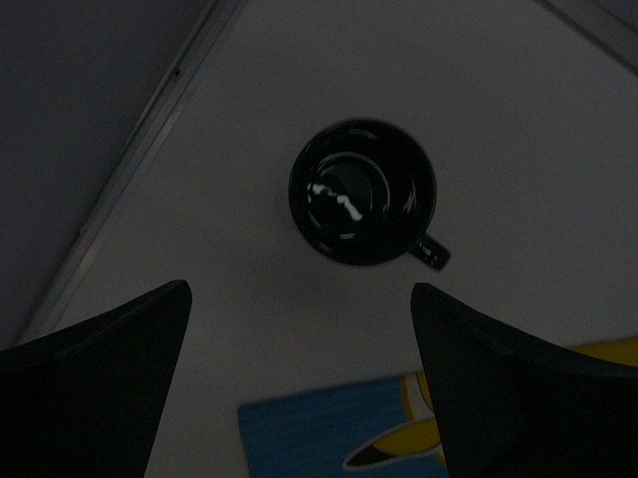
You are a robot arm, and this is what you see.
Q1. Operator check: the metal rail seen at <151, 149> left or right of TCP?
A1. left

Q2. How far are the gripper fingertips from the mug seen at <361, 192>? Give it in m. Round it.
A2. 0.18

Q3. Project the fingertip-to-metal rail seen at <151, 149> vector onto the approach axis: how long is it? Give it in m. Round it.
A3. 0.18

